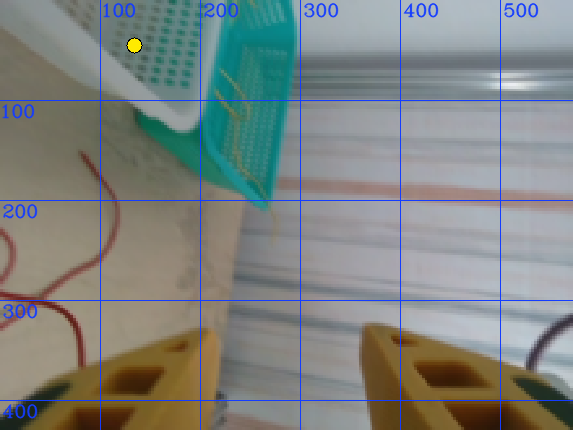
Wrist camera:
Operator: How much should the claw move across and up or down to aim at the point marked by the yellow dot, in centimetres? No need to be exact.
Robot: 14 cm left, then 7 cm up
